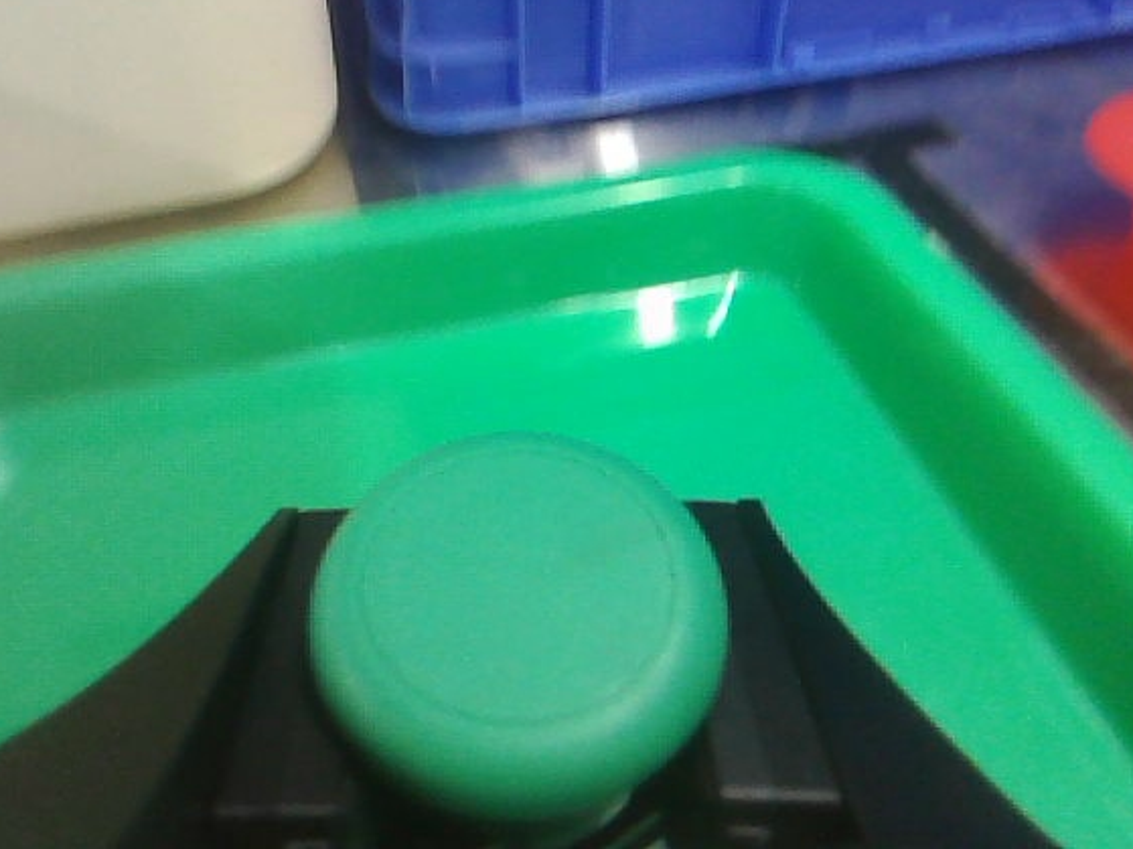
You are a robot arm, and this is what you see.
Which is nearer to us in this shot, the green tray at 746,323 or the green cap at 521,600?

The green cap sits closer.

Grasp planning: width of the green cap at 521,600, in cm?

Best guess: 3.5 centimeters.

